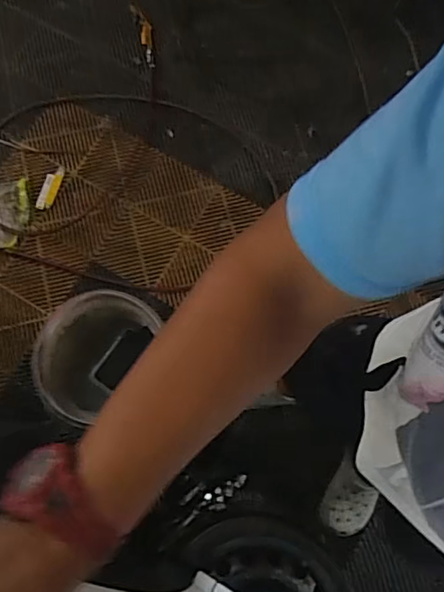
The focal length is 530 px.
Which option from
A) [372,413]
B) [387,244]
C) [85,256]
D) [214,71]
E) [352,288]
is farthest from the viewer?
[214,71]

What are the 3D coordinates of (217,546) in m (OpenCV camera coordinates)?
(-0.010, 0.509, 1.084)

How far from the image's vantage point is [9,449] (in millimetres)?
1385

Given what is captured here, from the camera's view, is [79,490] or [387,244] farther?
[79,490]

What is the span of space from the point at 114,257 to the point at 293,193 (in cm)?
124.9

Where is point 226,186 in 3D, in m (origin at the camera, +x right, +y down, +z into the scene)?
(0.012, -0.331, 1.586)

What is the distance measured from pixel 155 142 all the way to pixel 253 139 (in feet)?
0.984

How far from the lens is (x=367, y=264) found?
28.0cm

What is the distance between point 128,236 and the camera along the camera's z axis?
4.989 ft

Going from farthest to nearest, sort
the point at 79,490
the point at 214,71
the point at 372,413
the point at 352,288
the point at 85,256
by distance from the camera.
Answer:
the point at 214,71, the point at 85,256, the point at 372,413, the point at 79,490, the point at 352,288

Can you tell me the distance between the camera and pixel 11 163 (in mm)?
1539

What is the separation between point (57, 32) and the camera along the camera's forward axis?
1.650m

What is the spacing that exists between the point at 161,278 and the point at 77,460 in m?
1.179

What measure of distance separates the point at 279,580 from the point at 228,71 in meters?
1.441

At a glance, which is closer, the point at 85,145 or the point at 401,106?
the point at 401,106

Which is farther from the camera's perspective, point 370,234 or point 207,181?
point 207,181

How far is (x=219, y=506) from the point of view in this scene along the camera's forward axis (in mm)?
1328

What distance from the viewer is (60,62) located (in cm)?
163.8

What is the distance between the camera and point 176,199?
1.565m

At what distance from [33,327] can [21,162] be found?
497mm

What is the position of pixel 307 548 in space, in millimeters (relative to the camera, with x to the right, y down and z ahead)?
(174, 516, 1098)

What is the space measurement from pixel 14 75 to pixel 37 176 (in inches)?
14.68

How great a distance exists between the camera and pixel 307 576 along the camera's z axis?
3.474ft
